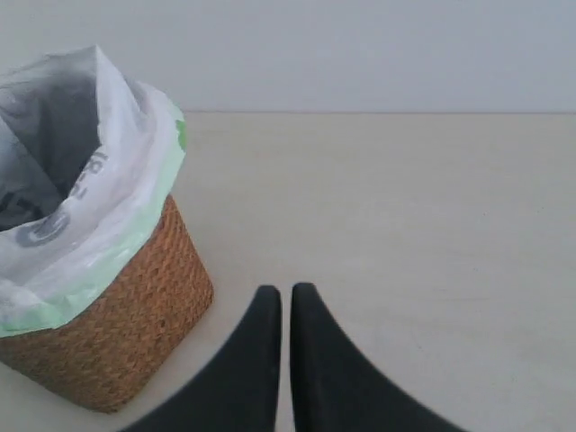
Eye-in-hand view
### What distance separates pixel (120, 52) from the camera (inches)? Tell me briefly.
The camera is separated from pixel (120, 52) by 29.2 in.

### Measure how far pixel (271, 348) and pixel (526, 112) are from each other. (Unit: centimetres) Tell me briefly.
From pixel (271, 348) to pixel (526, 112) it is 61.3 cm.

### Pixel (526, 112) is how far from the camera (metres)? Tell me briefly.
In camera coordinates, pixel (526, 112) has a depth of 0.589 m.

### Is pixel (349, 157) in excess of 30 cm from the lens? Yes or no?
yes

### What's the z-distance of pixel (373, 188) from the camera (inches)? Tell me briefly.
Pixel (373, 188) lies at roughly 22.1 in from the camera.

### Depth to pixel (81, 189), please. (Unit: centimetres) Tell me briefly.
Looking through the camera, pixel (81, 189) is about 28.2 cm away.

